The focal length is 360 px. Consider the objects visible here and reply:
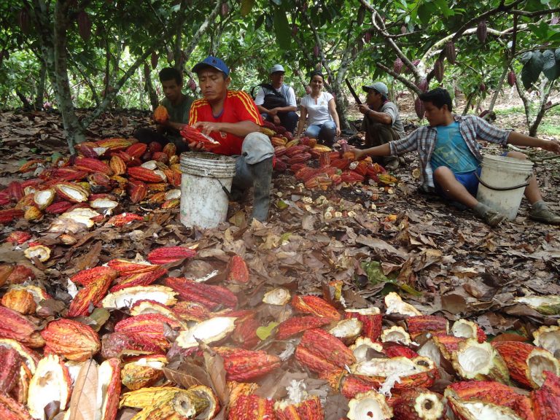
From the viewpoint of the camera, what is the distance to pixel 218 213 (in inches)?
100

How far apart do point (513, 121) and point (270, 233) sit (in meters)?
11.5

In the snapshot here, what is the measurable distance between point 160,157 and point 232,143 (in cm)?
99

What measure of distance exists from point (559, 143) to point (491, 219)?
951 mm

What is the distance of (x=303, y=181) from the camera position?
361 centimetres

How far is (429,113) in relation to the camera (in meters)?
3.47

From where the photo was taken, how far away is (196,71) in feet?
8.38

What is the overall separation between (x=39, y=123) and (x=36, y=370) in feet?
16.9

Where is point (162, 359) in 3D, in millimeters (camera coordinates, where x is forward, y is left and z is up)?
(1293, 422, -540)

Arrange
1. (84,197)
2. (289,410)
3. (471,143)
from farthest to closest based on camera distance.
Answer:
(471,143)
(84,197)
(289,410)

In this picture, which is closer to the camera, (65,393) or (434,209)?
(65,393)

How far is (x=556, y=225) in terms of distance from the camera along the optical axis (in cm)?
308

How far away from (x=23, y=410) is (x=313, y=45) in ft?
23.9

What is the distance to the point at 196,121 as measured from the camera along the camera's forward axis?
2875 millimetres

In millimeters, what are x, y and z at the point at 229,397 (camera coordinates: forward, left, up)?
(1145, 162, -599)

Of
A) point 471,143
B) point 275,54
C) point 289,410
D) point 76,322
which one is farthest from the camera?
point 275,54

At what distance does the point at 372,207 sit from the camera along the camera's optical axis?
327 cm

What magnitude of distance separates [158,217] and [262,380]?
5.75ft

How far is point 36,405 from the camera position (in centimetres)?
113

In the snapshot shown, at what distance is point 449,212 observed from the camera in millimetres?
3332

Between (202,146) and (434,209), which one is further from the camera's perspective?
(434,209)

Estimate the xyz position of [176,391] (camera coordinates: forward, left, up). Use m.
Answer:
(1.12, 0.32, -0.56)

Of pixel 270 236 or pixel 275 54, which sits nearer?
pixel 270 236
